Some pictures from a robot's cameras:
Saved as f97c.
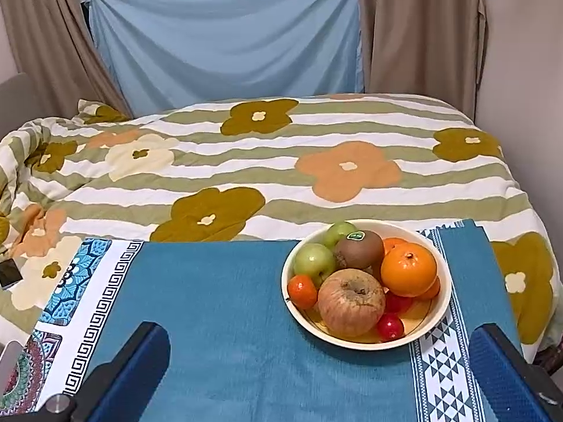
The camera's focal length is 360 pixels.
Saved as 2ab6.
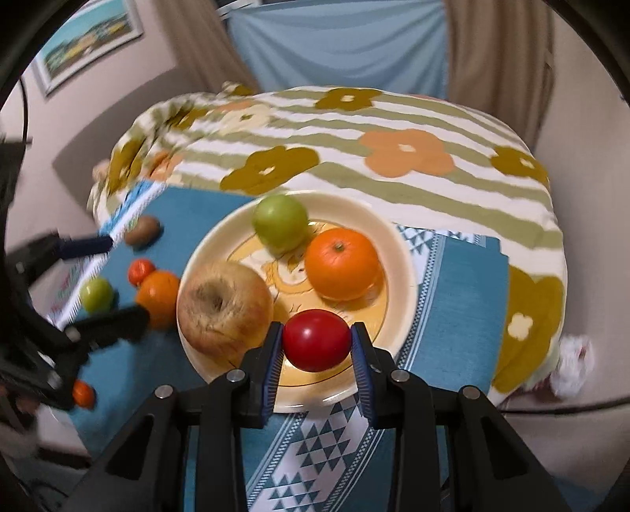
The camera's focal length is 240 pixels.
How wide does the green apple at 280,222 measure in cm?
4.9 cm.
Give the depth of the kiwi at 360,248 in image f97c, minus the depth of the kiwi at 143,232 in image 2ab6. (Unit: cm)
11.5 cm.
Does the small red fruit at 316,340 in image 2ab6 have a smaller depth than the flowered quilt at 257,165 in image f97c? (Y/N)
Y.
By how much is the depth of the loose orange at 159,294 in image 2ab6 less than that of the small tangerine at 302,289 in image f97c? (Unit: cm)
19.9 cm.
